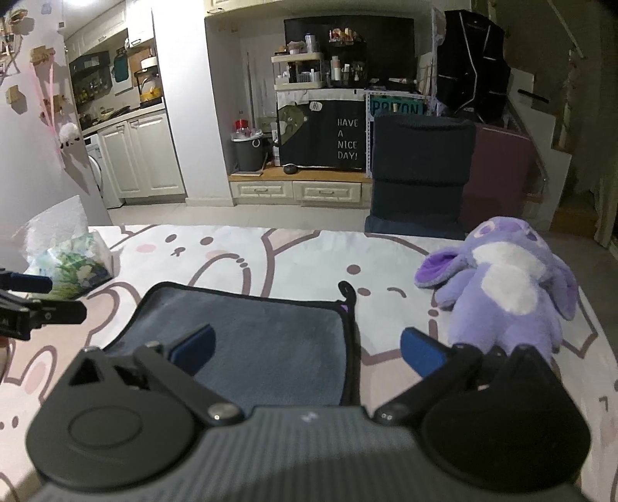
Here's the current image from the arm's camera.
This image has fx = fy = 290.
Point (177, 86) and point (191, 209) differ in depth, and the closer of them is point (177, 86).
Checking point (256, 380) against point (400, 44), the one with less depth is point (256, 380).
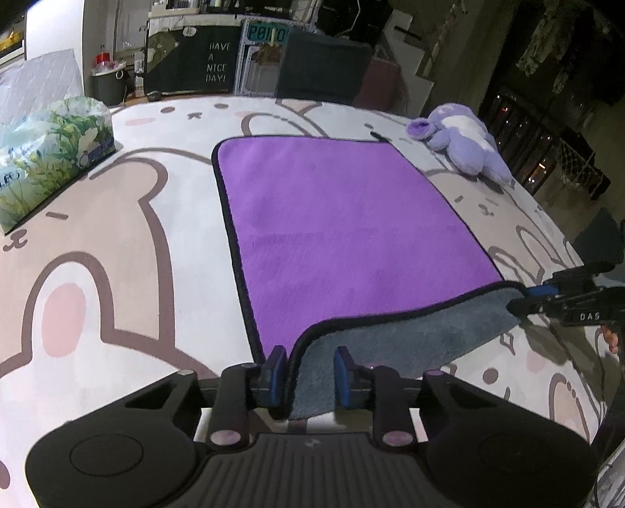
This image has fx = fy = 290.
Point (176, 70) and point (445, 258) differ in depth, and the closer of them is point (445, 258).
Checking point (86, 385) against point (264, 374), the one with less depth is point (264, 374).
